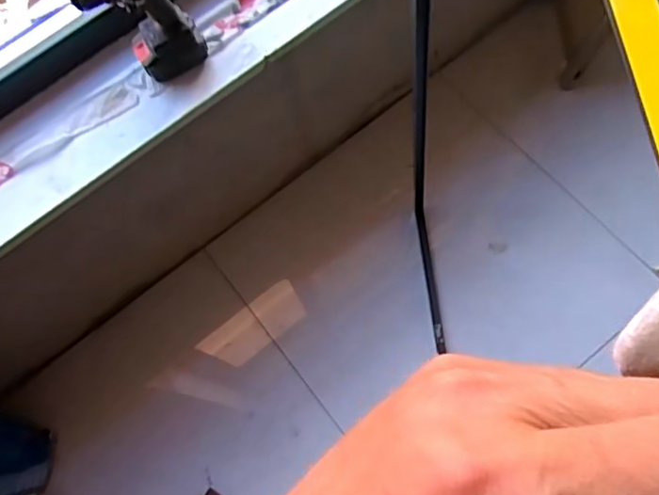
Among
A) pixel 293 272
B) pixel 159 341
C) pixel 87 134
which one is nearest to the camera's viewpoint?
pixel 87 134

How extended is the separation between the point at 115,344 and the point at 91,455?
0.262m

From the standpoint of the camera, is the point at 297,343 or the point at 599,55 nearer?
the point at 599,55

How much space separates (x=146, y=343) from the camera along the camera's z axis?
148.9cm

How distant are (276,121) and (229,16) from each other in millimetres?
274

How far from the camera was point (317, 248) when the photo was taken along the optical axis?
167.0 cm

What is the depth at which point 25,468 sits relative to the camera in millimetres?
1216

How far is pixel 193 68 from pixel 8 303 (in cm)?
60.5

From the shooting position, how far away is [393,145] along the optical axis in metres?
1.593

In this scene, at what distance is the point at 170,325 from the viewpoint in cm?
151.4

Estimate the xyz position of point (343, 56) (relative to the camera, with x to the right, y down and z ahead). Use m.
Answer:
(0.030, -0.426, 1.272)

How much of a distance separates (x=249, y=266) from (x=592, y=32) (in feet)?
3.421

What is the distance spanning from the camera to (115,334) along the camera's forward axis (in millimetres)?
1418

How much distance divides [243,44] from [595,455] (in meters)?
1.003

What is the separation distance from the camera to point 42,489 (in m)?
1.228

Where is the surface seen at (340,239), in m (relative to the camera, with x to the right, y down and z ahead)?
(0.031, -0.024, 1.688)

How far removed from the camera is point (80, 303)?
1.300 metres

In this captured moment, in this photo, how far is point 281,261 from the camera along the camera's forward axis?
5.337 feet

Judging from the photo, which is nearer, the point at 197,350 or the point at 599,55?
the point at 599,55

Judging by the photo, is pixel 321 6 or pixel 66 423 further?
pixel 66 423

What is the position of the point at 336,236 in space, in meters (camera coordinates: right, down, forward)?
(0.020, -0.032, 1.681)

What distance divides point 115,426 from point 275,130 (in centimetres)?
83.2

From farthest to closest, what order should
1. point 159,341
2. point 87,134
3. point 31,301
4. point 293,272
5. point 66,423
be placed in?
point 293,272 > point 159,341 > point 66,423 > point 31,301 > point 87,134
